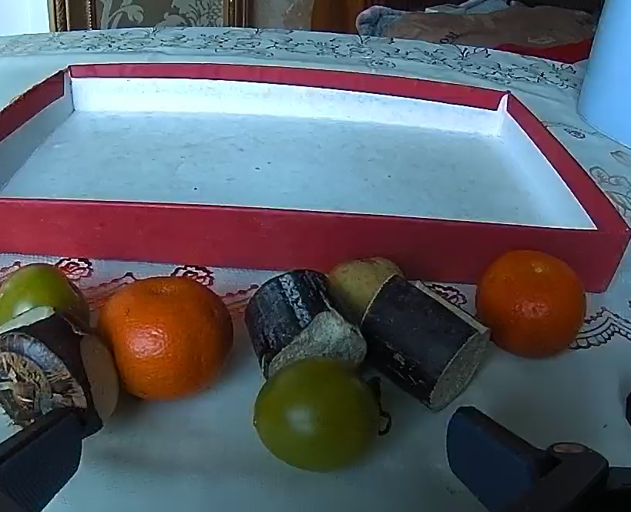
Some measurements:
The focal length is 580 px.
Question: Estimate depth: point (595, 360). A rough figure will do. Spell it out.
Answer: two hundred thirteen millimetres

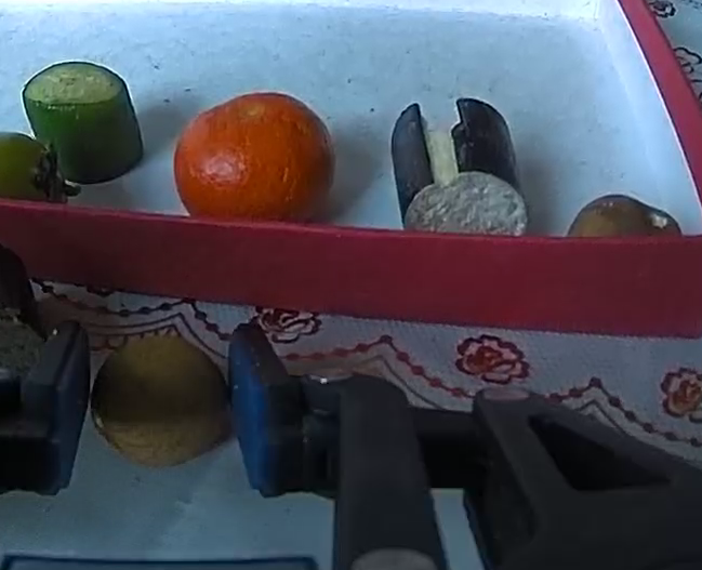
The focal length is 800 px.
Question: Estimate depth: point (612, 214). A rough figure will do. Spell it out.
Answer: one hundred ninety-four millimetres

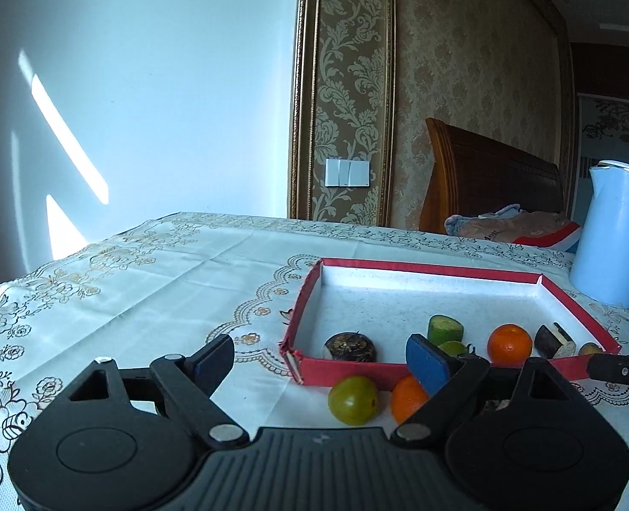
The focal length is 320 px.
Question: Estimate depth: point (250, 358). A rough figure will do. Spell it out.
Answer: two hundred fifty-five millimetres

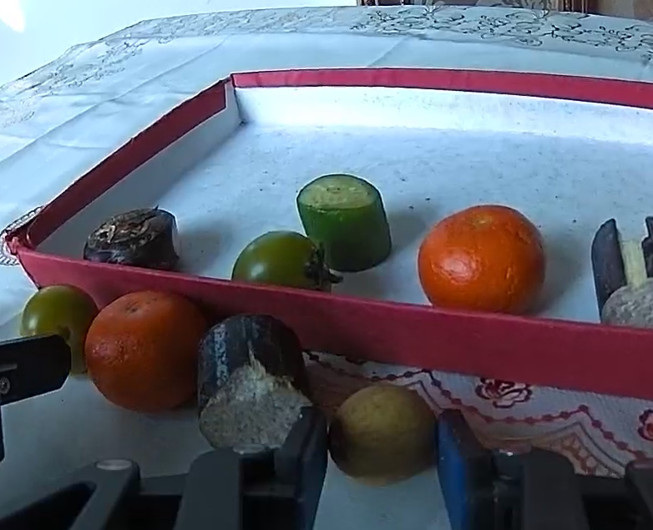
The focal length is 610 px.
Question: Estimate depth: point (539, 342). A rough figure will do. Spell it out.
Answer: one hundred sixty-six millimetres

